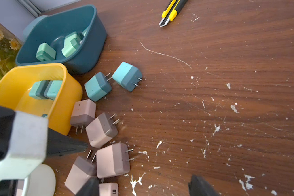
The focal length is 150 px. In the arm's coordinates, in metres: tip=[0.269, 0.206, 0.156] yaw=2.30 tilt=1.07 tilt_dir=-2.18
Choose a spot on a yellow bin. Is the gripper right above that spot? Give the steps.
Yellow bin: pixel (60, 116)
Where the gripper would land: (180, 195)
Gap right in the picture ≈ -0.204 m
Gap up in the picture ≈ 0.120 m
Picture right, in the arm's axes = (cos(yaw), sin(yaw)) = (cos(2.30), sin(2.30)) = (-0.666, 0.746)
Picture up, in the arm's axes = (-sin(yaw), cos(yaw)) = (-0.746, -0.666)
Move = gap right × picture right + gap up × picture up = -0.204 × (-0.666, 0.746) + 0.120 × (-0.746, -0.666) = (0.046, -0.232) m
Goal = tip + move = (0.269, 0.206) + (0.046, -0.232) = (0.315, -0.026) m
Length of the move = √(0.046² + (-0.232)²) = 0.237 m
Lined up (within 0.02 m)? 0.237 ≥ 0.02, so no
